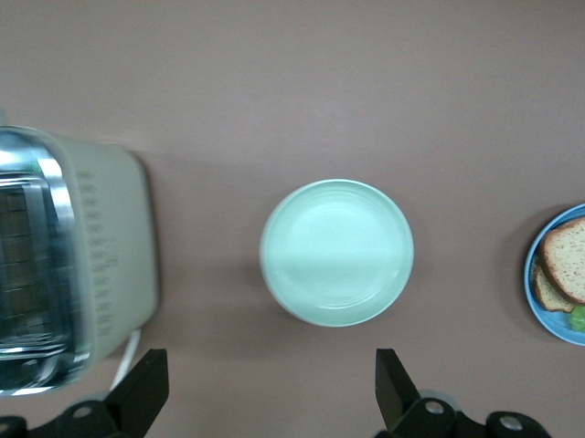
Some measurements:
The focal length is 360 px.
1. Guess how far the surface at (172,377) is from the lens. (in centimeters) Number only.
51.5
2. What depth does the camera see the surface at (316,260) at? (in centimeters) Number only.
48.8
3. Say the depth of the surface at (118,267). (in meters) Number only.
0.388
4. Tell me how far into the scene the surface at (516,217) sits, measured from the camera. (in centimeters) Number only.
47.9
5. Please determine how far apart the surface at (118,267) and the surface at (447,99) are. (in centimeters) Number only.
45.5
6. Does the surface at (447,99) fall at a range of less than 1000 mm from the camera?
Yep
